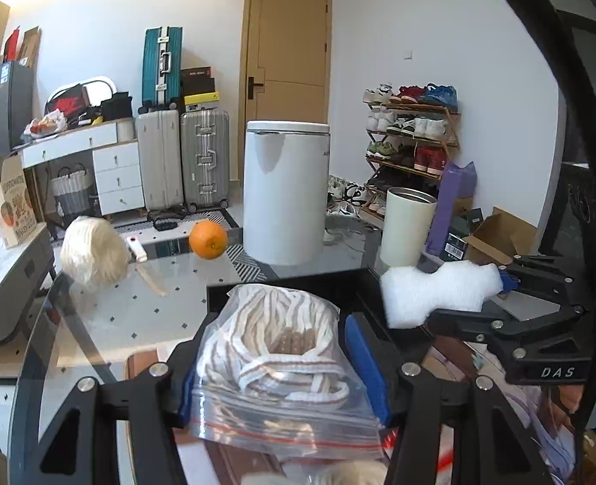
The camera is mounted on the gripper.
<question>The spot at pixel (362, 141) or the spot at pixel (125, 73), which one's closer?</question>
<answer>spot at pixel (125, 73)</answer>
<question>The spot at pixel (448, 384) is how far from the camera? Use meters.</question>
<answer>0.07</answer>
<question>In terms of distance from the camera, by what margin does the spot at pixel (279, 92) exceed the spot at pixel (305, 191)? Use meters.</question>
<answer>1.80</answer>
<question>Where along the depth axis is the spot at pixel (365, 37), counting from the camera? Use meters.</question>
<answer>1.74</answer>
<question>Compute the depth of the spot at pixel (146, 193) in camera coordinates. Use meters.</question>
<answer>1.61</answer>
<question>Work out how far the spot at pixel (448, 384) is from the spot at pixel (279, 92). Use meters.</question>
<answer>2.58</answer>
